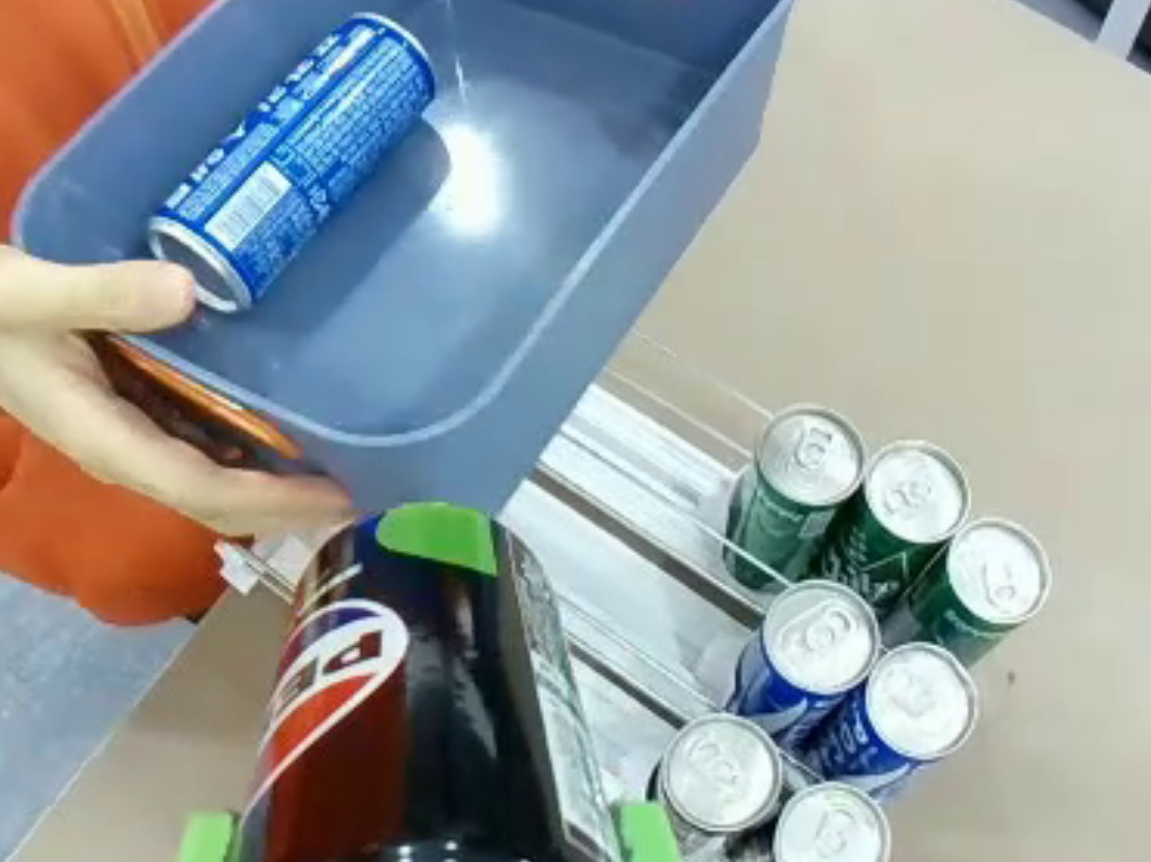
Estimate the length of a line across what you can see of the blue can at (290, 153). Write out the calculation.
Real size ≈ 5.3 cm
Edges: (248, 114), (342, 201)
Size in the image = √((342 - 248)² + (201 - 114)²) = 128 px
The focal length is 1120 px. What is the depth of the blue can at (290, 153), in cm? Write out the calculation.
Depth = focal length · real size / size in the image = 1120 · 5.3 / 128 = 46.4 cm
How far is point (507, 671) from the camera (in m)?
0.140
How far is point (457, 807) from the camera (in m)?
0.111
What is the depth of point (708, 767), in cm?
46.3
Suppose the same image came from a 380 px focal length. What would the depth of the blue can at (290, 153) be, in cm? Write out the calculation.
Depth = focal length · real size / size in the image = 380 · 5.3 / 128 = 15.7 cm
